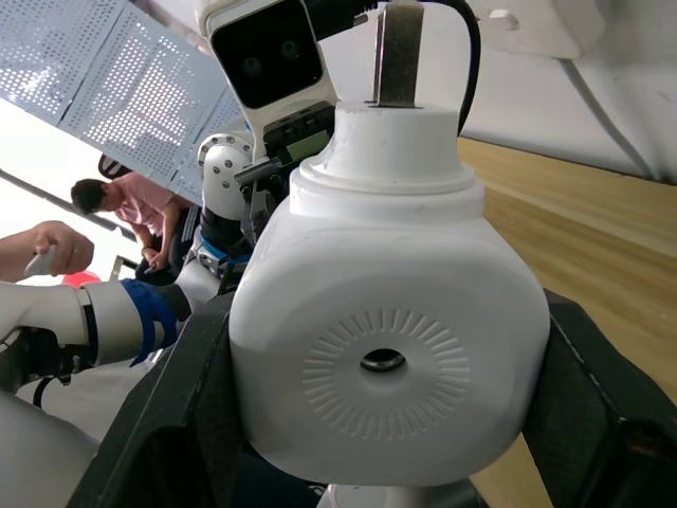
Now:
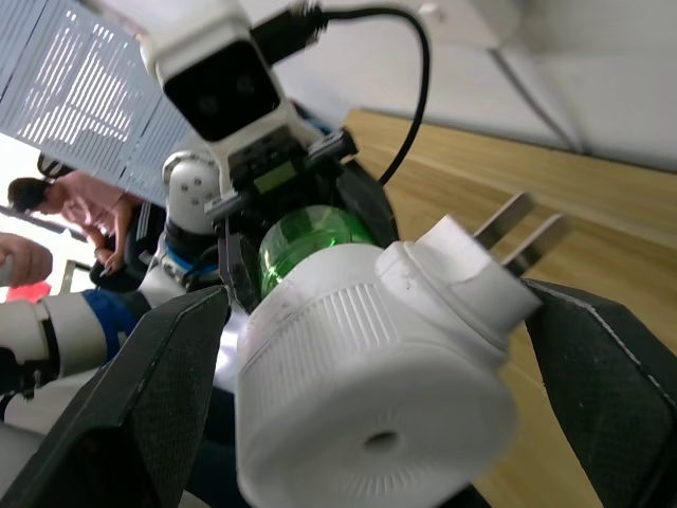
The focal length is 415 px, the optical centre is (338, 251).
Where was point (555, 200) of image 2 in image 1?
[622, 228]
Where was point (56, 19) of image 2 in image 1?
[127, 29]
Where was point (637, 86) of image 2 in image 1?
out of view
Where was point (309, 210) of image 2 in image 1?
moved
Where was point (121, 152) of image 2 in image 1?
[174, 157]
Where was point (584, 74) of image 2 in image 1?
[673, 91]
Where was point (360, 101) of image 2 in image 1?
hidden
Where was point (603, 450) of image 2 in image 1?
on the gripper
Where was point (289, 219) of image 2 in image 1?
moved
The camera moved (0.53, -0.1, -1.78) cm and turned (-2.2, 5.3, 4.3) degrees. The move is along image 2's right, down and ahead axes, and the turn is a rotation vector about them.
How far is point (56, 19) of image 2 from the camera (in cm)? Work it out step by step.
In image 1: (127, 29)
Lens distortion: small
With the camera's turn undone = (127, 29) rotated by (2.2, -5.3, -4.3) degrees = (52, 14)
Disparity in y = 14 - 19 = -5 px, too small to triangulate
Estimated depth ≈ 119.5 cm
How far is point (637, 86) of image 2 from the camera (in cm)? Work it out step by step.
In image 1: out of view, so can't triangulate
Estimated depth ≈ 28.2 cm
